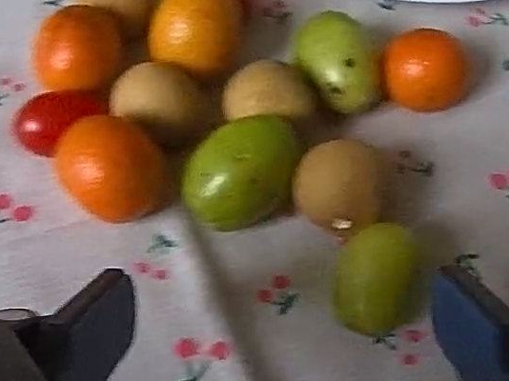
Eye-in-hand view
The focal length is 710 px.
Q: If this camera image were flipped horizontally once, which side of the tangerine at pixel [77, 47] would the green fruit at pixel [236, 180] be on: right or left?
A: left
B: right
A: A
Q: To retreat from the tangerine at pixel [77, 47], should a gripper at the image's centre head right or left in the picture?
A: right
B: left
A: A
